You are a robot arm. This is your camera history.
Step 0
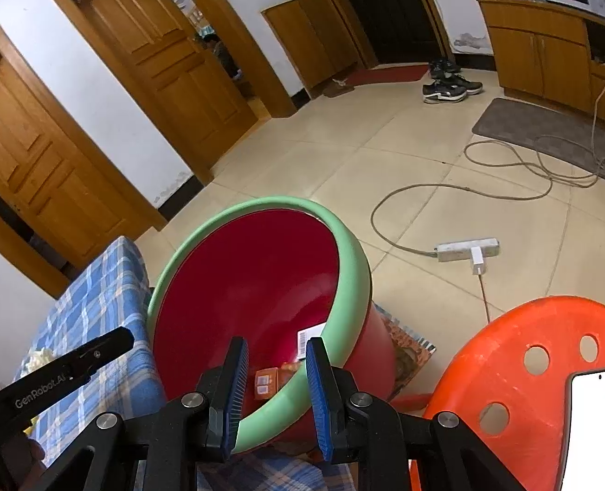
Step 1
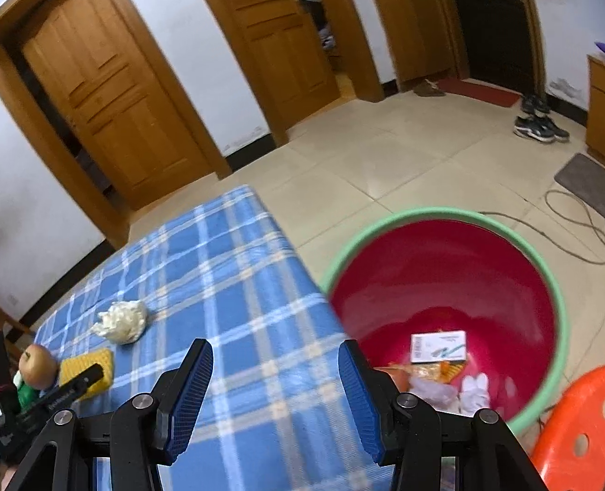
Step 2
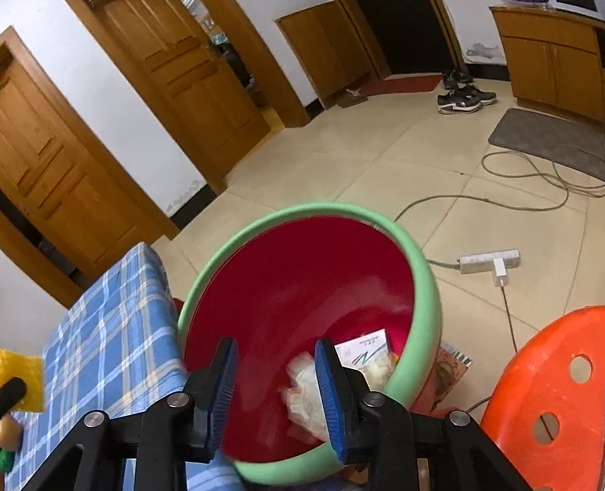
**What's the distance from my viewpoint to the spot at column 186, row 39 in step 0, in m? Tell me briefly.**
I'd say 1.76 m.

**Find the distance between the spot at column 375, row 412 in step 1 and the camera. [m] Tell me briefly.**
Looks like 0.07 m.

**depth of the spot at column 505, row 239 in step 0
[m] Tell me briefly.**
Roughly 0.69 m from the viewpoint.

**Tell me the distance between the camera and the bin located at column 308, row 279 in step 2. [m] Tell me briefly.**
Its depth is about 0.34 m.

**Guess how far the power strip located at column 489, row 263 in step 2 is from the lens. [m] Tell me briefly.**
Its depth is about 0.67 m.

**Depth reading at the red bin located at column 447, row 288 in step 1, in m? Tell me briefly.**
Its depth is about 0.35 m.

